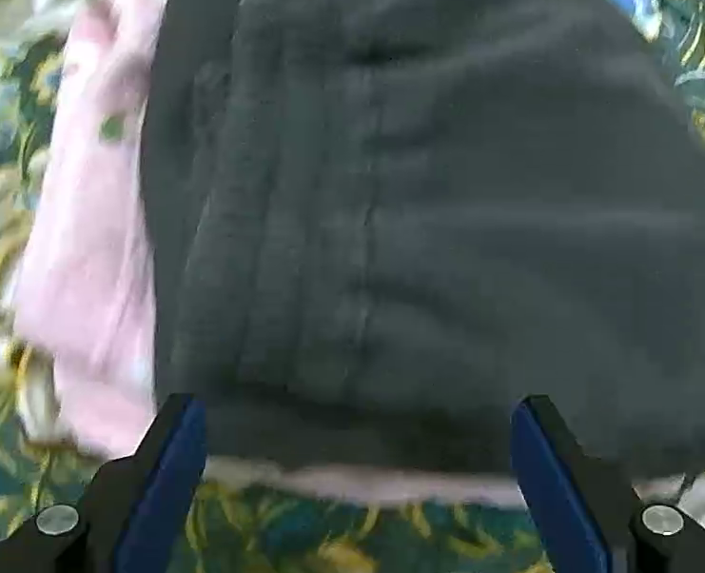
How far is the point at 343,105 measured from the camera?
0.16 m

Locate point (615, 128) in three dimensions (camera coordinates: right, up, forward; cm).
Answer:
(8.3, 4.9, 16.6)

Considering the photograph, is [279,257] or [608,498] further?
[279,257]

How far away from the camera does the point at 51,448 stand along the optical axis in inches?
9.11

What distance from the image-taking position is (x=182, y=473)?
0.10m

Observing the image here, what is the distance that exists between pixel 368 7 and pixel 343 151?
1.99 inches

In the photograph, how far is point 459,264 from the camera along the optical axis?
0.491 feet

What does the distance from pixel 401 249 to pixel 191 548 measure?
0.18m

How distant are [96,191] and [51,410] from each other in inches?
4.51

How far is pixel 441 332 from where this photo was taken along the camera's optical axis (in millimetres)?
147

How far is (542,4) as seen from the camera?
175 mm

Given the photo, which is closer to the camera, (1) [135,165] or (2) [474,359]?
(2) [474,359]

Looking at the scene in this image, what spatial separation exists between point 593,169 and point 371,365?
0.290 ft

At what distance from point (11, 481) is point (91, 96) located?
17.3 cm

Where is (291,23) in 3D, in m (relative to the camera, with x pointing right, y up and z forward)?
(-0.018, 0.078, 0.160)

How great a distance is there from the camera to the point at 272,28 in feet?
0.52

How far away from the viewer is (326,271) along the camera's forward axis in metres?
0.14

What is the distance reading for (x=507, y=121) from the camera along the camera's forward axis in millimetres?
161

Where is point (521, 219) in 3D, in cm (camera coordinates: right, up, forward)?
(4.6, 1.8, 15.5)

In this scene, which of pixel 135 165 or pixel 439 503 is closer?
pixel 135 165

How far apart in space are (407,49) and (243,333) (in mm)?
96

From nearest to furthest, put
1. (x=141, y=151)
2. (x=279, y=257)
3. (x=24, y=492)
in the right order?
(x=279, y=257)
(x=141, y=151)
(x=24, y=492)

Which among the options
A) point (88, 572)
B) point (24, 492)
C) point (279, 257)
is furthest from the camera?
point (24, 492)
